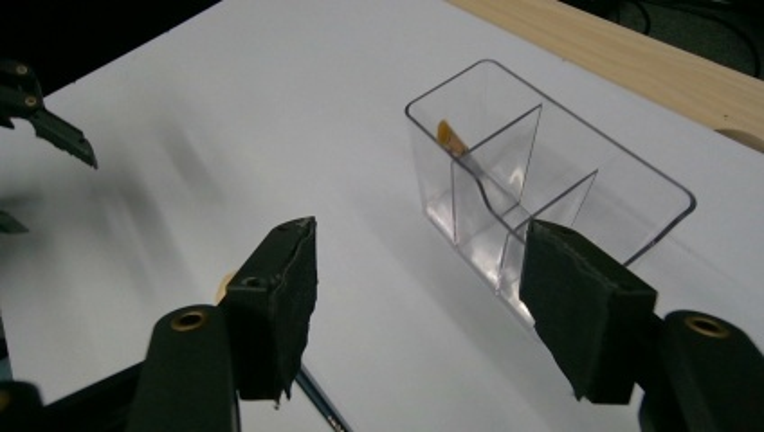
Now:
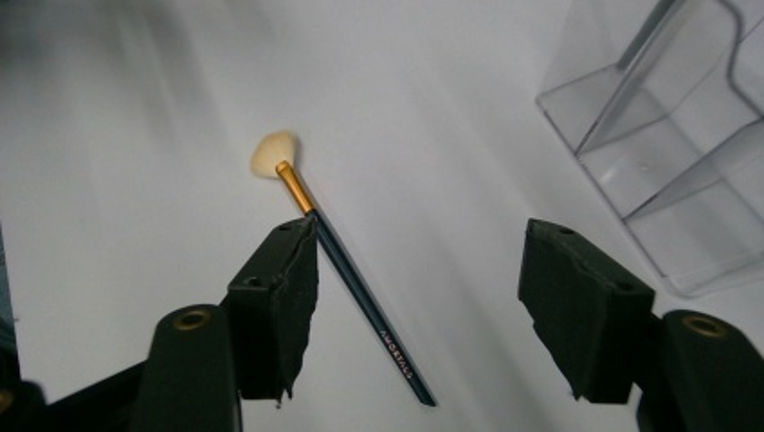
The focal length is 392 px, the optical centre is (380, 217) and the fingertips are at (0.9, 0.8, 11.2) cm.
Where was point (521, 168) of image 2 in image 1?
[419, 265]
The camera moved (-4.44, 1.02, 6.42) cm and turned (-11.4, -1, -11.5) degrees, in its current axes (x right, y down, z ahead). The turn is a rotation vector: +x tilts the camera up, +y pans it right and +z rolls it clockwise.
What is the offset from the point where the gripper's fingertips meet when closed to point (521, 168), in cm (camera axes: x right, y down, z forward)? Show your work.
Same point in image 1: (419, 265)
Lens distortion: small
With the camera's turn undone = (419, 265) rotated by (11.4, 1, 11.5) degrees = (423, 195)
Parallax in x = 423 - 521 = -98 px
Pixels from centre = 423 - 380 = 43 px
Depth = (focal length * move right - pixels from centre * move ahead) / parallax = (392 * (-4.44) - 43 * 6.42) / (-98) = (-1740.48 - 276.06) / (-98) = -2016.54 / (-98) = 20.6 cm
Right of the camera = (x - centre x) * depth / focal length = (521 - 380) * 20.6 / 392 = 7.4 cm
Down from the camera = (y - centre y) * depth / focal length = (168 - 217) * 20.6 / 392 = -2.6 cm
Offset = (right, down, depth) - fingertips = (7.4, -2.6, 20.6) - (0.9, 0.8, 11.2) = (6.5, -3.4, 9.4) cm
If I closed now, would that point be between the fingertips? no
